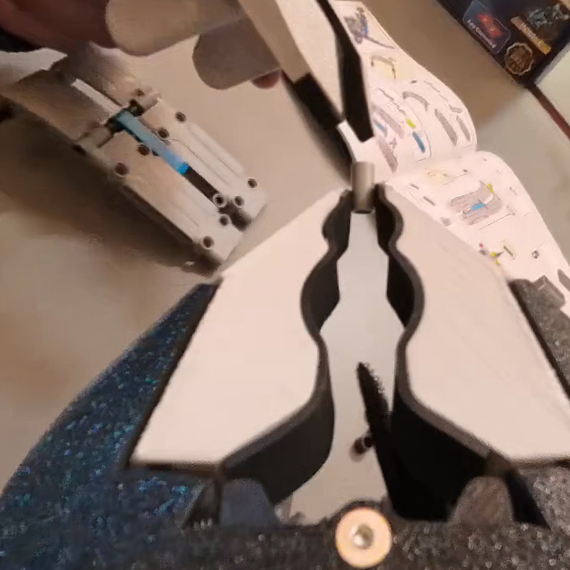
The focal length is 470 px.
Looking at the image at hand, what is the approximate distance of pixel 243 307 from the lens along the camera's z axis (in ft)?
0.302

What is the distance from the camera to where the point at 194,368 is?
0.082 metres

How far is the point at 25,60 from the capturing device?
265mm

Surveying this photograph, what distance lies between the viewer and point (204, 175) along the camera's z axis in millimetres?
242

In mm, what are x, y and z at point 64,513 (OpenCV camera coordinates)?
(-26, 27, 66)

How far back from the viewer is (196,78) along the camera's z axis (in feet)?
0.967

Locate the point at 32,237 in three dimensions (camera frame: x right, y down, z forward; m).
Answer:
(-0.105, -0.023, 0.225)

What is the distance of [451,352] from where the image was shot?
7.7 centimetres

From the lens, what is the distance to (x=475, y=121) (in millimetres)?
368

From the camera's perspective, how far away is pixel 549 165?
37.5 cm

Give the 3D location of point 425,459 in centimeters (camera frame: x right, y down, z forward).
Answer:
(2.2, 2.7, 7.3)

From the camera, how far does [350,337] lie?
247 mm
